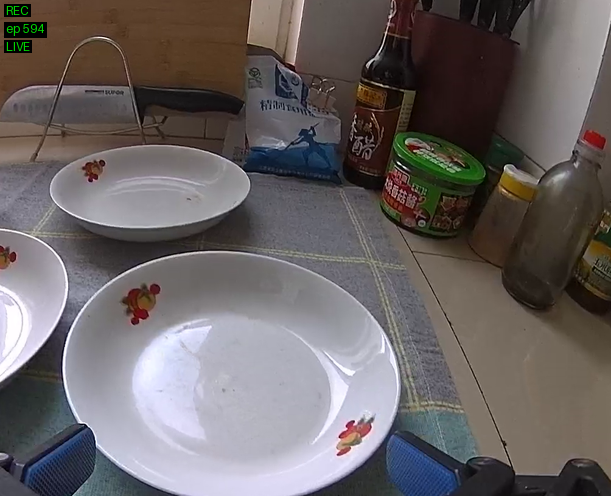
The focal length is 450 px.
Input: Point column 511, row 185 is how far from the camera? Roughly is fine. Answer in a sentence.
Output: The range from the camera to point column 511, row 185 is 43 centimetres.
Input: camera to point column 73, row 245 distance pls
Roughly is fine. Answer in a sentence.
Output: Along the camera's viewing axis, point column 73, row 245 is 35 centimetres out.
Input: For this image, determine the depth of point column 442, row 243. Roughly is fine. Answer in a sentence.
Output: From the lens, point column 442, row 243 is about 48 centimetres away.
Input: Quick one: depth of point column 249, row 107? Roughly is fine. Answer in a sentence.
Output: The camera is separated from point column 249, row 107 by 53 centimetres.
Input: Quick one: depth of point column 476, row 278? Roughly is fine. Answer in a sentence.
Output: Point column 476, row 278 appears at a camera distance of 43 centimetres.
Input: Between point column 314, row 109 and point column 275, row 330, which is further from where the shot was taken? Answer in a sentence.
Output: Between point column 275, row 330 and point column 314, row 109, the greater distance from the camera belongs to point column 314, row 109.
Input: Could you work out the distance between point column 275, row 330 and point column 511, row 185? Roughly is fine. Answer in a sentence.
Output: Point column 511, row 185 lies at a distance from point column 275, row 330 of about 30 centimetres.
